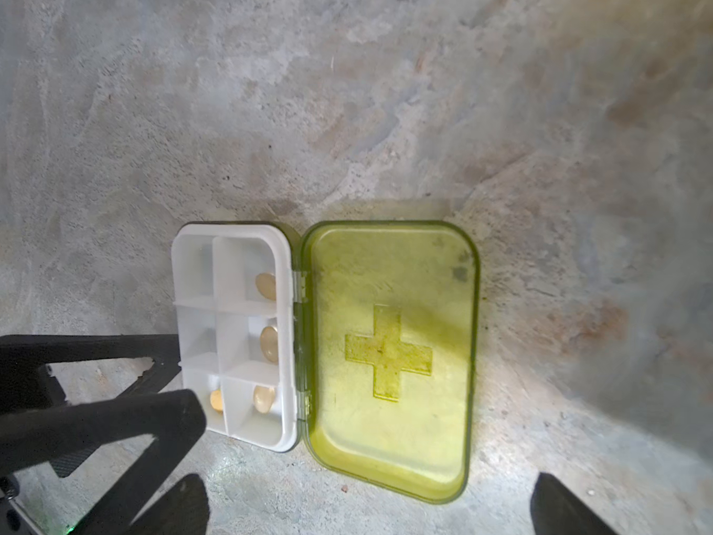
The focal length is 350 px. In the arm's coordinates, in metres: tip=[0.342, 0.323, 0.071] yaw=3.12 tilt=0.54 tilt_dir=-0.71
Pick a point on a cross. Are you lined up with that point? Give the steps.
Cross: pixel (380, 350)
Going straight down, the gripper lands at: (421, 404)
Gap right in the image ≈ -0.017 m
Gap up in the image ≈ 0.019 m
Image right, in the arm's axes = (cos(yaw), sin(yaw)) = (cos(3.12), sin(3.12)) = (-1.000, 0.022)
Image up, in the arm's axes = (-sin(yaw), cos(yaw)) = (-0.022, -1.000)
Move = gap right × image right + gap up × image up = -0.017 × (-1.000, 0.022) + 0.019 × (-0.022, -1.000) = (0.017, -0.019) m
New position = tip + move = (0.342, 0.323) + (0.017, -0.019) = (0.359, 0.304) m
Distance to move = √(0.017² + (-0.019)²) = 0.025 m
Lined up (within 0.02 m)? 0.025 ≥ 0.02, so no
